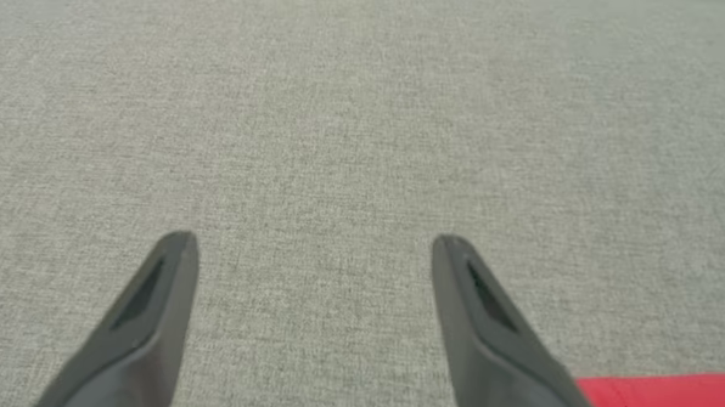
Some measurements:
Prompt: Along the viewing direction, how far away is pixel 658,238? (in centimetres) Format: JSON
Response: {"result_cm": 22.2}

Prompt: What's the camera's distance to pixel 265,239? (in centimetres) Format: JSON
Response: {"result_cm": 20.7}

Prompt: Could you figure out which of pixel 687,143 and pixel 447,221 is farther away? Format: JSON
Response: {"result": "pixel 687,143"}

Prompt: distance camera pixel 606,162
(in centimetres) Format: JSON
Response: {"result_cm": 25.0}

Prompt: depth check: pixel 247,33 vs pixel 222,157, which is farther
Format: JSON
Response: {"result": "pixel 247,33"}

Prompt: Find the real distance, not the image one, between pixel 447,221 and pixel 222,157. (in centimetres) Format: JSON
Response: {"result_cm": 9.2}

Prompt: Give me the direct distance from pixel 658,238 to pixel 265,239. (in centimetres) Format: JSON
Response: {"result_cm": 14.0}

